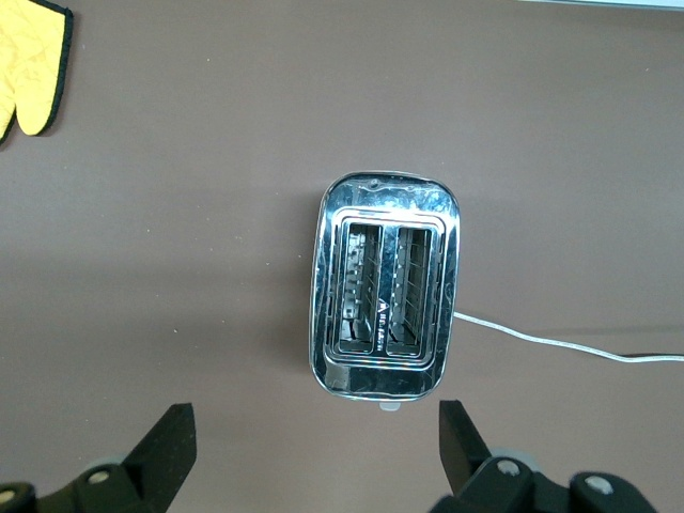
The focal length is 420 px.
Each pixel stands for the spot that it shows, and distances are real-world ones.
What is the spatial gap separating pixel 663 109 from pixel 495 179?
27.3 cm

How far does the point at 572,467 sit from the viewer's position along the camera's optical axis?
25.87 inches

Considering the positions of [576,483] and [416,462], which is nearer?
[576,483]

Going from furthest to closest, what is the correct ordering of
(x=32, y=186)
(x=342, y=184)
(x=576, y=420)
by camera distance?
(x=576, y=420), (x=32, y=186), (x=342, y=184)

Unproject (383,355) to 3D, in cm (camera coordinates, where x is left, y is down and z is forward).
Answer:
(-4.2, 10.7, 45.7)

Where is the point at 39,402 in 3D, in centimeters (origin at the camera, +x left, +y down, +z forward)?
(46.3, 21.8, 62.0)

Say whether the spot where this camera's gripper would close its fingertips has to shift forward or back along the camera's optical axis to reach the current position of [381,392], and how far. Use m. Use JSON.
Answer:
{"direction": "forward", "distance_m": 0.294}

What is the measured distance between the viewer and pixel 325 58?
0.593m

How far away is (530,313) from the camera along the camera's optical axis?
0.634 metres

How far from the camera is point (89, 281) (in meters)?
0.608

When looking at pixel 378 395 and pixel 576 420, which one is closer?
pixel 378 395

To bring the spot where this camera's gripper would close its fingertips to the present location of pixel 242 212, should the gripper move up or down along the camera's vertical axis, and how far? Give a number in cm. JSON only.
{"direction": "up", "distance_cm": 12.7}

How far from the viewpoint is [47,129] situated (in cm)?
58.8

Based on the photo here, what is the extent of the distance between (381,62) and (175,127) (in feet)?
1.021

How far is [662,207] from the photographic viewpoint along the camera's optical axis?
62.7 cm

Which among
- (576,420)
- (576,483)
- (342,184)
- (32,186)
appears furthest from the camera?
(576,420)

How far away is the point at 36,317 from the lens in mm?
609

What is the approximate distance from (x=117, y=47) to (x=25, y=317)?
16.44 inches

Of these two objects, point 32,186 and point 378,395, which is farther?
point 32,186

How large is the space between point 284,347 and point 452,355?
0.258 m

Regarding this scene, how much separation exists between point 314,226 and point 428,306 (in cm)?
22.8

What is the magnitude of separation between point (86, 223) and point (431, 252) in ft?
1.637

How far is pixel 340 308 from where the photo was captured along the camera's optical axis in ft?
1.475

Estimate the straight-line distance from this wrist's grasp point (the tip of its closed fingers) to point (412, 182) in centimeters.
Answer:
31.8

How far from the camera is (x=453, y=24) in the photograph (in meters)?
0.594

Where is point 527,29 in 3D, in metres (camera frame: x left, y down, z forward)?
(-0.267, -0.334, 0.598)

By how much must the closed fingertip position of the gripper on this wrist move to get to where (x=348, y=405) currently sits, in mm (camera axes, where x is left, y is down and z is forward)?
(-17, 168, 475)
